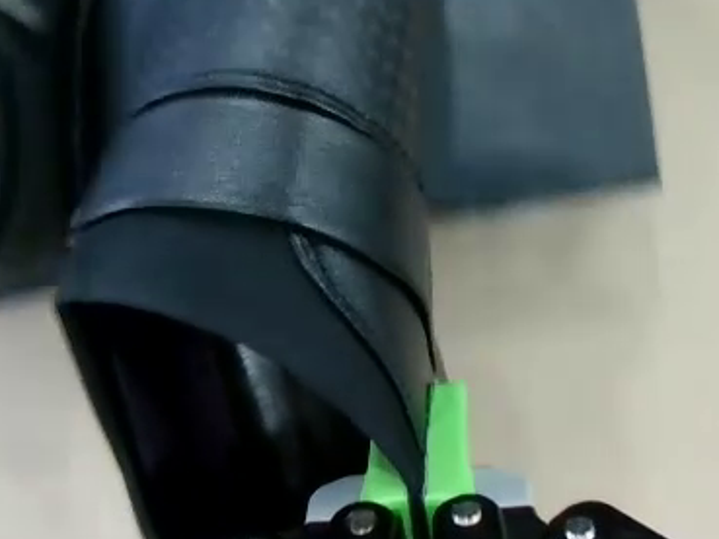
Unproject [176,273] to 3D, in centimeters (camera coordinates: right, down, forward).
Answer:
(-2.9, 0.1, 10.9)

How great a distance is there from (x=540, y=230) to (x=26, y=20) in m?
0.285

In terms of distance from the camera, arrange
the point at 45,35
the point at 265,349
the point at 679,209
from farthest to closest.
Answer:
the point at 679,209 → the point at 45,35 → the point at 265,349

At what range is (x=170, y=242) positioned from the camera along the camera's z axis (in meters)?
0.110

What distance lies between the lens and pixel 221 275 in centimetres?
11.0

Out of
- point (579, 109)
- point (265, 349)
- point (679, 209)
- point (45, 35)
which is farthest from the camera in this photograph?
point (679, 209)

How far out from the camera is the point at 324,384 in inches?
4.42

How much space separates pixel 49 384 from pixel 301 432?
0.349 meters

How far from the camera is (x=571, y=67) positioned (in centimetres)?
31.1

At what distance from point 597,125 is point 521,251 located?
95 mm

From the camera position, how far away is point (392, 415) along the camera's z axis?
0.117 metres

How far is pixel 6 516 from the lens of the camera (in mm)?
442

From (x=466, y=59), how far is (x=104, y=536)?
1.210ft

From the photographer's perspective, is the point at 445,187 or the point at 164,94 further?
the point at 445,187

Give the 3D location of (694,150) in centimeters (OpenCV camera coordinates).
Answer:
(19.1, -6.7, 37.1)

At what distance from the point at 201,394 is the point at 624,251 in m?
0.299

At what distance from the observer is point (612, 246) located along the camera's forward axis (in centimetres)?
37.9

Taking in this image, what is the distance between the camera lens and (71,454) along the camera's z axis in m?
0.433

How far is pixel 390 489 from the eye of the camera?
11.7 cm

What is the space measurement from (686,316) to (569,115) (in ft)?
0.470

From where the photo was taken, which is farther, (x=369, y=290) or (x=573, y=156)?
(x=573, y=156)

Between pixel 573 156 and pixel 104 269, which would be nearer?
pixel 104 269

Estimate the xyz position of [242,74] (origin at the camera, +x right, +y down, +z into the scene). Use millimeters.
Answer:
(-21, -34, 121)
